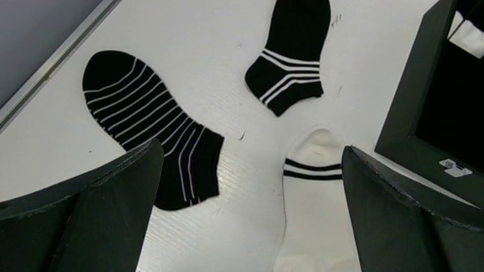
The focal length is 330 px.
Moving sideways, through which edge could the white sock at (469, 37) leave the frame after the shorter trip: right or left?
Right
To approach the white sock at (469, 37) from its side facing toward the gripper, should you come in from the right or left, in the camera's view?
Left
